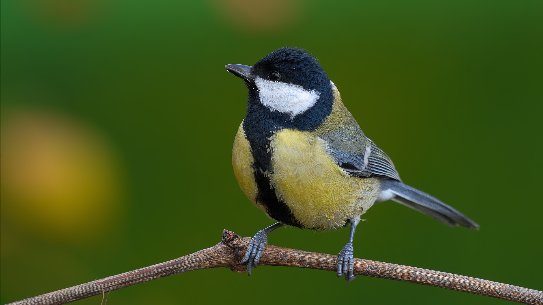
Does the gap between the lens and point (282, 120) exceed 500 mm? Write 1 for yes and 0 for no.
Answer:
0
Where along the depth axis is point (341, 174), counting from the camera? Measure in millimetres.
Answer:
Roughly 241 mm.
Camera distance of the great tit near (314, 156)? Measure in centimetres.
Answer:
23.1 cm from the camera.
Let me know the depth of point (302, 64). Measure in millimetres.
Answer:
The depth is 235 mm.
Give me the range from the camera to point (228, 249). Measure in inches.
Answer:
Roughly 9.0 in.
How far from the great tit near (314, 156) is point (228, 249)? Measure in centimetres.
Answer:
Approximately 5.3 cm.
